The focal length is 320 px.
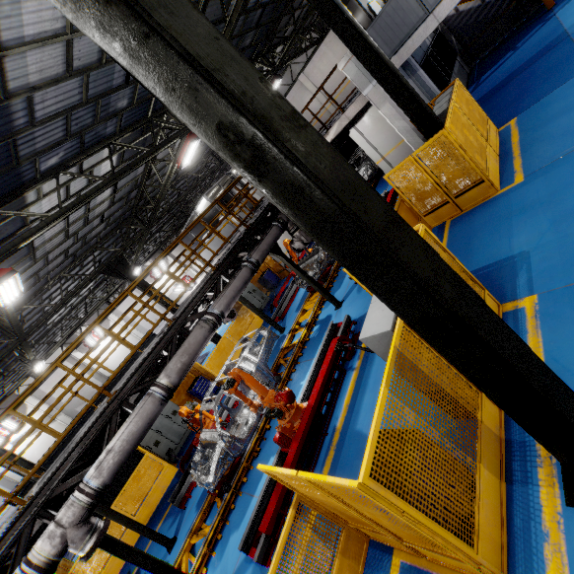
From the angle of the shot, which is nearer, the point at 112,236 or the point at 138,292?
the point at 112,236

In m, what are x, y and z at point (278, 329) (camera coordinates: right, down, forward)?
(-0.35, 1.91, 14.21)

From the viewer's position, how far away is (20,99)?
245 inches

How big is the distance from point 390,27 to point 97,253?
16847mm

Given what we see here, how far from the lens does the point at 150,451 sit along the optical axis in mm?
14486

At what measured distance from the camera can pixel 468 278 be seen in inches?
213

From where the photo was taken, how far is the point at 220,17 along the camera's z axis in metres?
10.2

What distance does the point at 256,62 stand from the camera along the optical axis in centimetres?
1549

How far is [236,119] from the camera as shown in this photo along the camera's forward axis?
1885mm

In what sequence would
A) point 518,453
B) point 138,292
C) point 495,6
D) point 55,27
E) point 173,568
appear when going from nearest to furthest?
point 518,453
point 55,27
point 173,568
point 495,6
point 138,292

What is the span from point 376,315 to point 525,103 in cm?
1073

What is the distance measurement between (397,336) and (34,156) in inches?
357

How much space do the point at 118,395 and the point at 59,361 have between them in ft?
4.38

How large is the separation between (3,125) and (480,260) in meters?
10.3

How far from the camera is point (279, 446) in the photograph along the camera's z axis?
307 inches

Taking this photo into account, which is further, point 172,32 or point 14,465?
point 14,465

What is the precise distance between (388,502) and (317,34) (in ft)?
83.2

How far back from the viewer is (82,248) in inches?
577

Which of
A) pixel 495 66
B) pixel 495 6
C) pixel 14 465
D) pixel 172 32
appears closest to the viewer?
pixel 172 32

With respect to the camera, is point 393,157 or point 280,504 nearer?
point 280,504

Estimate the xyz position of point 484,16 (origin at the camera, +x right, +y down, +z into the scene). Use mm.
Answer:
(10959, -14990, 16738)

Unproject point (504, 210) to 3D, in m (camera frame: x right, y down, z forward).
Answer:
(5.22, -1.83, 7.35)

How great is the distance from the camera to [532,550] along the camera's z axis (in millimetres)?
3365
